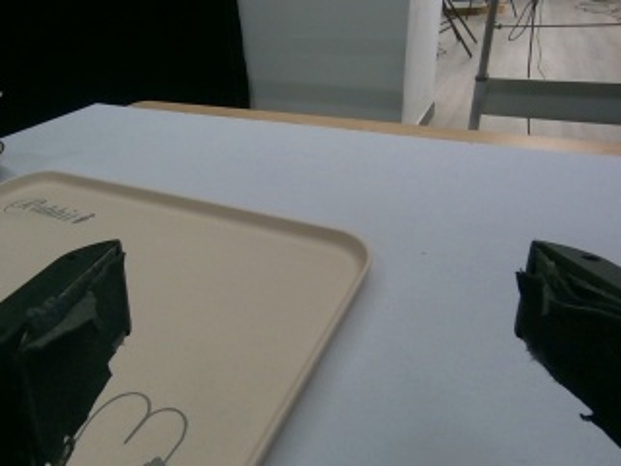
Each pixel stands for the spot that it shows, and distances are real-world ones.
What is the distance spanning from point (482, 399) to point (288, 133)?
0.40m

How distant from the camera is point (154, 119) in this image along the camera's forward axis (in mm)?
588

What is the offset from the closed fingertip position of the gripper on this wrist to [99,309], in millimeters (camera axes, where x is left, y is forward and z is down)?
(42, -35, 6)

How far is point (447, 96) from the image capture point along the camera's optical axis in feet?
7.96

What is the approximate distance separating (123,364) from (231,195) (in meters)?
0.20

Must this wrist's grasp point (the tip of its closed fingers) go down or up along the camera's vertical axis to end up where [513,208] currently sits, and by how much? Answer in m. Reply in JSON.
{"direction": "up", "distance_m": 0.028}

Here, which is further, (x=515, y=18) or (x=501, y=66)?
(x=515, y=18)

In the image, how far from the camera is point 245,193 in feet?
1.28

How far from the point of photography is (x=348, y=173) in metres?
0.42

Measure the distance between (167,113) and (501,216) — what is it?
47.9cm

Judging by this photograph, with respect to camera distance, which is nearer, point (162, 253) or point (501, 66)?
point (162, 253)

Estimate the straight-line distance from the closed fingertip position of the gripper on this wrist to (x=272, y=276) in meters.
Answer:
0.17

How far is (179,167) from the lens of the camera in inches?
17.49

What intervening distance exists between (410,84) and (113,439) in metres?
1.79

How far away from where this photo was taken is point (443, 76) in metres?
2.78

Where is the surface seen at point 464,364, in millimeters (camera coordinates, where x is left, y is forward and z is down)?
(-79, 221, 67)

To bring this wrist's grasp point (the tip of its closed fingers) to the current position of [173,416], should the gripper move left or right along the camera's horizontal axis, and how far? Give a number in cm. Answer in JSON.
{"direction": "left", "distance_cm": 6.7}

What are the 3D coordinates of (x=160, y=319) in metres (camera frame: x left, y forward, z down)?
(0.091, 0.249, 0.052)

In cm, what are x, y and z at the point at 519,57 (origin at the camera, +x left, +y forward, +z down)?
(-136.9, 285.6, -115.9)

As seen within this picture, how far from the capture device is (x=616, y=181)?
1.265 ft

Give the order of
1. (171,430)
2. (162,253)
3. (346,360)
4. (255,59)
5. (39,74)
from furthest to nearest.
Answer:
(255,59) > (39,74) > (162,253) > (346,360) > (171,430)

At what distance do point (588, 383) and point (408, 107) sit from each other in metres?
1.85

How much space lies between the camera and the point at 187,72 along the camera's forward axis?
1.62 m

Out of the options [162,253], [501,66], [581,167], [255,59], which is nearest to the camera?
[162,253]

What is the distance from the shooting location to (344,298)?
0.25 metres

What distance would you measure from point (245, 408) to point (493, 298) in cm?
16.2

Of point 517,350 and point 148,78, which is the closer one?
point 517,350
